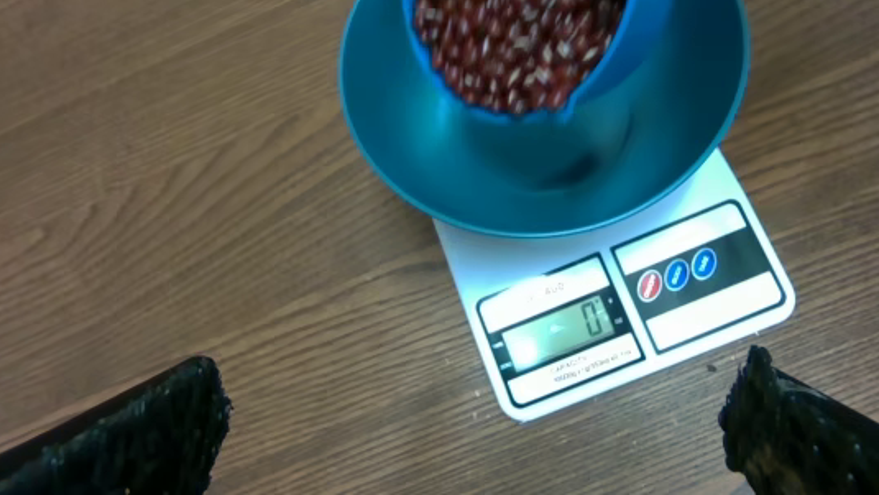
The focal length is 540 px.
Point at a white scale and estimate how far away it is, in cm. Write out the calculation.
Position in the image: (600, 305)
Edges: (470, 326), (756, 220)
Apparent size = √((756 - 470)² + (326 - 220)²) = 305 px
Real size ≈ 15.3 cm
Distance = focal length × real size / apparent size = 540 × 15.3 / 305 = 27.1 cm
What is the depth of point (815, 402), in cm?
7.7
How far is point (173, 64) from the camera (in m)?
0.380
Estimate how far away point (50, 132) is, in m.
0.377
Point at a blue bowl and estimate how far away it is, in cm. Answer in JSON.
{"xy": [547, 180], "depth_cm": 27.4}
